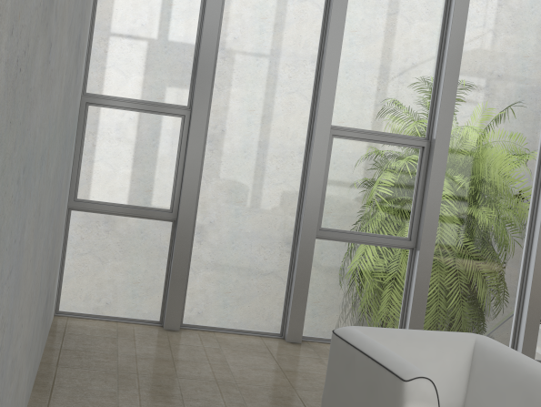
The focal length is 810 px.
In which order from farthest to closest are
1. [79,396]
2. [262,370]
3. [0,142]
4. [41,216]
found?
[262,370] > [79,396] > [41,216] > [0,142]

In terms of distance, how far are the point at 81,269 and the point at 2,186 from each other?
13.1ft

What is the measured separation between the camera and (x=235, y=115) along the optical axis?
5.92 m

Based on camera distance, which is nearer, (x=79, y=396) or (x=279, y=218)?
(x=79, y=396)

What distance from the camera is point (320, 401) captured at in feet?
15.9

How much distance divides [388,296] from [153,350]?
1.94 m

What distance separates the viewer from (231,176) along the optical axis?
19.6 ft

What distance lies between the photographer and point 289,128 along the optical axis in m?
6.00

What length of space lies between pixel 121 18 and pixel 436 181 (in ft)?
8.60

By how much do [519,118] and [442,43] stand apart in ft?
2.78

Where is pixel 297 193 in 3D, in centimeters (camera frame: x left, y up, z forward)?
(-20, 8, 607)

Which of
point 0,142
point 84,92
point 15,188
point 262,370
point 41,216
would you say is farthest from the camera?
point 84,92

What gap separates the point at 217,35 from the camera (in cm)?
571

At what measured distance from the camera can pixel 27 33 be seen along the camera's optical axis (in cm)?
203

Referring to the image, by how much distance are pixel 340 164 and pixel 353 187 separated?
198 mm

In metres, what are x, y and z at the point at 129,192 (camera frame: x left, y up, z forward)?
(1.03, 0.08, 5.83)

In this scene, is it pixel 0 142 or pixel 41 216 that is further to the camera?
pixel 41 216

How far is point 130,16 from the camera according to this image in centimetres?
569

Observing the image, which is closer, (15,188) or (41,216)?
(15,188)

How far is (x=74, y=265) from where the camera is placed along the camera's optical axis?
19.1 ft

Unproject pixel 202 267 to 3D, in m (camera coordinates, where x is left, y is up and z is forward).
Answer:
(0.51, -0.47, 6.00)

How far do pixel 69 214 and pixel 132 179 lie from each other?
0.52 m

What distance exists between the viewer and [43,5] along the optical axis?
91.3 inches
